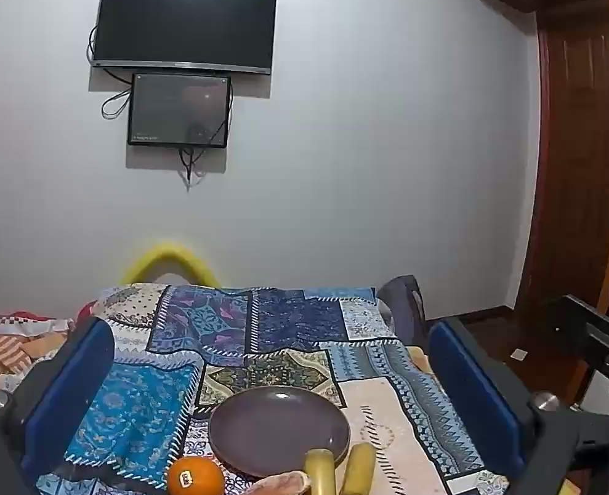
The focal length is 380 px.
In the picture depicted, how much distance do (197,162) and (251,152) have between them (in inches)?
8.95

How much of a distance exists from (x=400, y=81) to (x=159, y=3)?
115.7 centimetres

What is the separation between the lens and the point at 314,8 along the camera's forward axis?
1.45 metres

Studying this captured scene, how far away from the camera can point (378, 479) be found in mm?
422

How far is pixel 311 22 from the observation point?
1464 mm

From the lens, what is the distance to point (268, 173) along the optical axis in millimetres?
1574

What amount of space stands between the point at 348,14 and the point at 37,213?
1643mm

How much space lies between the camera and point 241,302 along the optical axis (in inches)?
34.55

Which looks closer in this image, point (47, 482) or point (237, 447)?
point (47, 482)

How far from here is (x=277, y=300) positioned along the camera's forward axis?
2.993 feet

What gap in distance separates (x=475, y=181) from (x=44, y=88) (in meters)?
2.19

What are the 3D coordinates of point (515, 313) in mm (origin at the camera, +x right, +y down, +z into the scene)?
(1411, 467, 2235)

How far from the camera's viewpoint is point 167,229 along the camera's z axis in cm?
149.3

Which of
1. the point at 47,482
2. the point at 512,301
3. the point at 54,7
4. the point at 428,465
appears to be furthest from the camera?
the point at 512,301

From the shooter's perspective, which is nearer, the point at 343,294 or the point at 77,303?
the point at 343,294

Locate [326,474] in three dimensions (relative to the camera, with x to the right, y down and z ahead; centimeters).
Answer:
(3.0, 26.2, 38.0)

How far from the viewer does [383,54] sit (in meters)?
1.61

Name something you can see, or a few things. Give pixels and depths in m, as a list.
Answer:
- empty purple plate (278,425): 0.512 m
- patchwork-clothed table (123,406): 0.467 m
